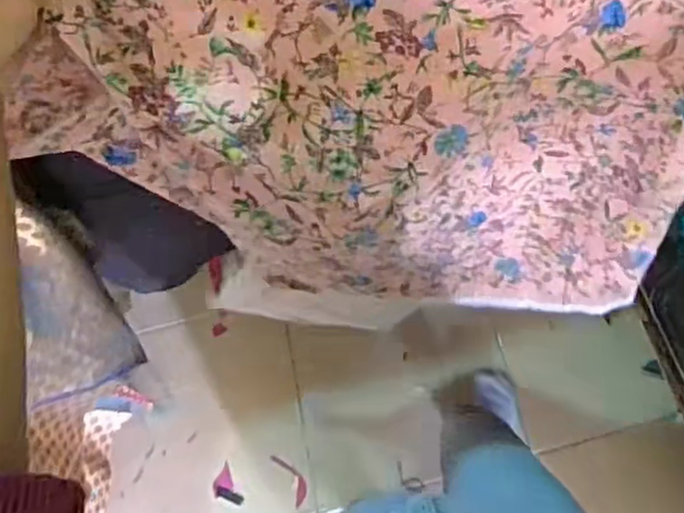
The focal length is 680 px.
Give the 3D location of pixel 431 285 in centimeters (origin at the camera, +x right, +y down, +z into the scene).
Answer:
(9.8, 2.8, 72.8)

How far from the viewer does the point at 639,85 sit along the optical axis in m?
0.46

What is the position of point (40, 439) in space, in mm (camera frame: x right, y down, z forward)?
(-414, 244, 1066)

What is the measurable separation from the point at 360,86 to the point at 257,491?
40.47 inches

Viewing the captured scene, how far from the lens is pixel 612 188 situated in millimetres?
546

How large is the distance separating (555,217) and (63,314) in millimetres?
616

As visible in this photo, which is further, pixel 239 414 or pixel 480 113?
pixel 239 414

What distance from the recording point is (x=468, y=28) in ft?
1.34

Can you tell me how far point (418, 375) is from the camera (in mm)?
1330

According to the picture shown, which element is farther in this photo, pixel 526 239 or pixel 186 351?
pixel 186 351

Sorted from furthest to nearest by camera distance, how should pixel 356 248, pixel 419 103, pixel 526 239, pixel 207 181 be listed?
pixel 526 239
pixel 356 248
pixel 207 181
pixel 419 103

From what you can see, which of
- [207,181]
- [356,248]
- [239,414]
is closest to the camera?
[207,181]

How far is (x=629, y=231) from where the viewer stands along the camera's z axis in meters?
0.57

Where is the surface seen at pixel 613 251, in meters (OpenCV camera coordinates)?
(0.248, -0.006, 0.596)

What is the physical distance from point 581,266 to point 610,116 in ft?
0.60

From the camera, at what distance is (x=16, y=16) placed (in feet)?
1.14

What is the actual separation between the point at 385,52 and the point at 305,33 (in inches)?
2.10

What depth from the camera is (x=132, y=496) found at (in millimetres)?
1309

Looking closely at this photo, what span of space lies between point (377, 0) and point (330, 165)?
0.12m

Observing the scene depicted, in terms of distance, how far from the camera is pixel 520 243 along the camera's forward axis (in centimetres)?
64.9

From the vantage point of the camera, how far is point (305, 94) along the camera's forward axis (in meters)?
0.43

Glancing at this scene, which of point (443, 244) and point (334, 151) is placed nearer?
point (334, 151)

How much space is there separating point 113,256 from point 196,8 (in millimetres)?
1108
